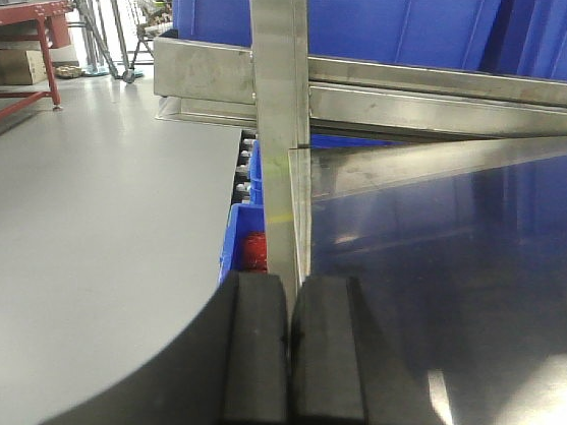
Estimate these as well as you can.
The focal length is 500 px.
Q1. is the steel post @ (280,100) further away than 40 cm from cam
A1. Yep

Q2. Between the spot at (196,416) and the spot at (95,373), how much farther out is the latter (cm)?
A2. Approx. 116.9 cm

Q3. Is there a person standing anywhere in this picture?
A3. No, nobody is visible in the picture.

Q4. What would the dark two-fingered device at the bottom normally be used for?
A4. It is normally used for gripping and picking up objects.

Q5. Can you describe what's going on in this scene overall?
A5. A dark two-fingered gripper reaches in from the bottom of the view toward an upright metal post. Around it are a smooth grey floor, horizontal metal beams, and blue surfaces, with a reddish frame off in the upper left. It looks like an indoor workshop or industrial space.

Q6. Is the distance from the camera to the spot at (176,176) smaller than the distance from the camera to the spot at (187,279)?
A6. Nope

